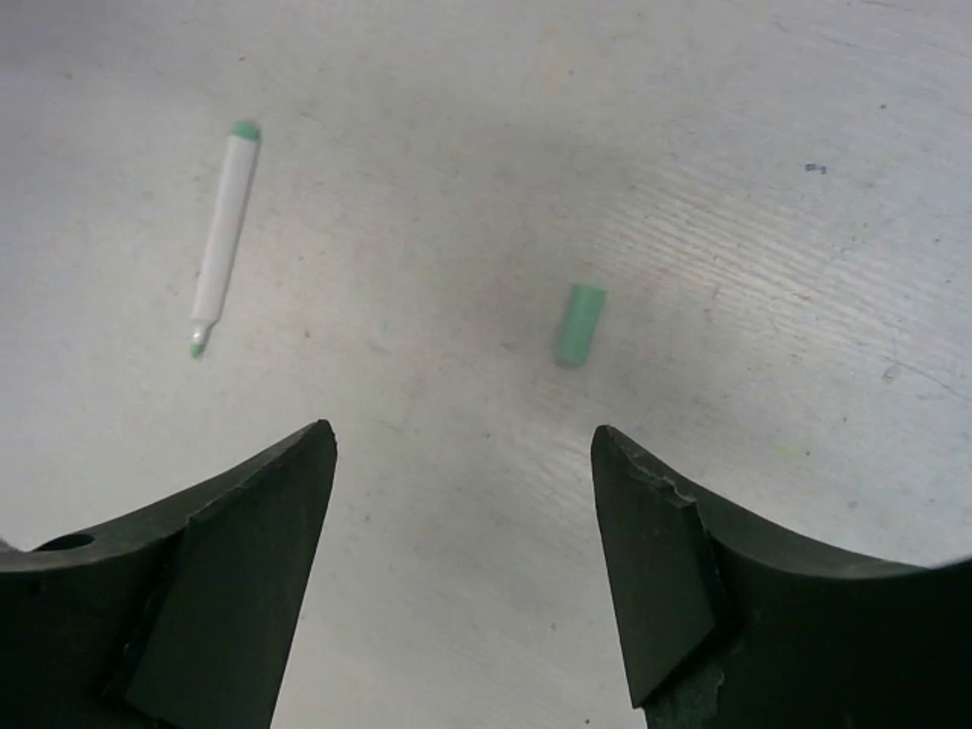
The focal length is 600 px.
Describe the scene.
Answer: A white marker with a green tip and green end lies uncapped on a pale, scuffed surface. A separate green cap lies to its right. Two dark gripper fingers reach in from the bottom corners.
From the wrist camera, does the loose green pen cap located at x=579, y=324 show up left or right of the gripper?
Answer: right
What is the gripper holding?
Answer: Nothing
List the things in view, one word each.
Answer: Marker, cap, gripper, surface
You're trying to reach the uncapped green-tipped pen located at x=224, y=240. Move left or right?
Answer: left
